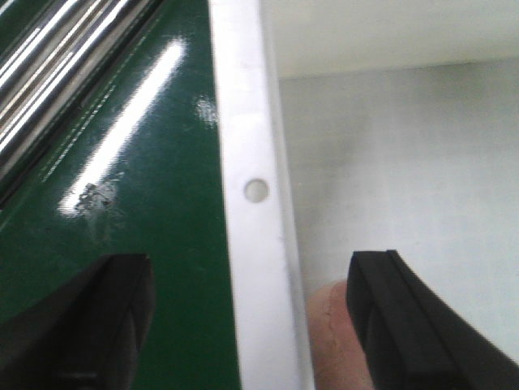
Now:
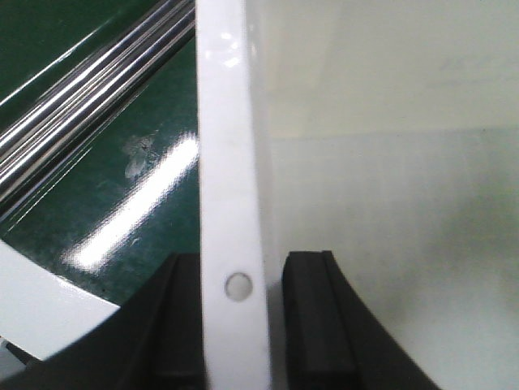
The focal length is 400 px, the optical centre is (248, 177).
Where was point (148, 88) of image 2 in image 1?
[101, 100]
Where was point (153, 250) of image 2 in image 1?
hidden
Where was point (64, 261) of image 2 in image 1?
hidden
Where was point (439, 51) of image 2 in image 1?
out of view
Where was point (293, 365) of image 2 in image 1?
on the gripper
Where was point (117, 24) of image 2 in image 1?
out of view
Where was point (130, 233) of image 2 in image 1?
hidden
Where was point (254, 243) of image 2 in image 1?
moved
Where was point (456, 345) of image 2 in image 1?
out of view
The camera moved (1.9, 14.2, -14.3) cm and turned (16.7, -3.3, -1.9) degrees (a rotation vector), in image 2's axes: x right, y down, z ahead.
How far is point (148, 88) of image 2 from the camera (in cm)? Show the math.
In image 1: (101, 100)
Lens distortion: small
Corrected for the turn = (101, 100) rotated by (-16.7, 3.3, 1.9) degrees = (129, 214)
Shift in y = 214 - 88 = 126 px
Pixels from centre = 214 - 177 = 37 px
Depth = (focal length * move down - pixels from centre * move ahead) / shift = (400 * 14.2 - 37 * (-14.3)) / 126 = (5680 - (-529.1)) / 126 = 6209.1 / 126 = 49.3 cm
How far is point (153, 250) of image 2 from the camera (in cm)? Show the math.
In image 1: hidden, so can't triangulate
Depth ~ 39.4 cm
